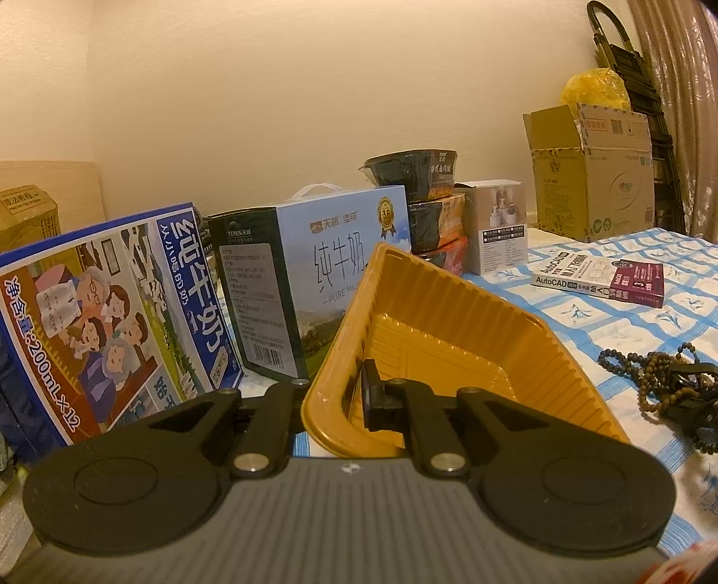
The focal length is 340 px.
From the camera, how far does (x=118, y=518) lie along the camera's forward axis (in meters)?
0.036

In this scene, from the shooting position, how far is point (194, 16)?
2.890 feet

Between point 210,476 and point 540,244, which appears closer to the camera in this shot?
point 210,476

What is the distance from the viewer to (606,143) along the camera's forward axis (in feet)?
2.210

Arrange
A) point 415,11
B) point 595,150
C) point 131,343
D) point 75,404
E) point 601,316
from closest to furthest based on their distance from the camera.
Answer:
point 75,404
point 131,343
point 601,316
point 595,150
point 415,11

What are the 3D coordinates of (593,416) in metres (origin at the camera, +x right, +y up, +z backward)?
(0.171, -0.092, -0.173)

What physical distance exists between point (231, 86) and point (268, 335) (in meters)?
1.043

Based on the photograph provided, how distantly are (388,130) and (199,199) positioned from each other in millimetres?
723

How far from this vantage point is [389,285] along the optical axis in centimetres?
32.9

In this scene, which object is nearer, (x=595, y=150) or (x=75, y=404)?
(x=75, y=404)

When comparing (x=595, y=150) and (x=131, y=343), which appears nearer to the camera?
(x=131, y=343)

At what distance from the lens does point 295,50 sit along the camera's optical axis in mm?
982

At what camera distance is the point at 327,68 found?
1.015 meters

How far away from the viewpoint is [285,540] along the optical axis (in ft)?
0.130

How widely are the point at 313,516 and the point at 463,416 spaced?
0.173 ft

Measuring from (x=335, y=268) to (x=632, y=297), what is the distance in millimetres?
466

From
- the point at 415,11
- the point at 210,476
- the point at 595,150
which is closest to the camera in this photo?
the point at 210,476

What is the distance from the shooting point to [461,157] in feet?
3.803

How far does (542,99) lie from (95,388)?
161.5 centimetres

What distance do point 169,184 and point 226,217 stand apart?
37.29 inches

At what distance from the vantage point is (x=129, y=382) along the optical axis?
184 millimetres

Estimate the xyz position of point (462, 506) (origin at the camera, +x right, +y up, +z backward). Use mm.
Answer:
(20, -39, -46)

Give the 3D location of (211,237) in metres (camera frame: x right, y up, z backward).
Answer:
(-0.160, 0.054, -0.367)
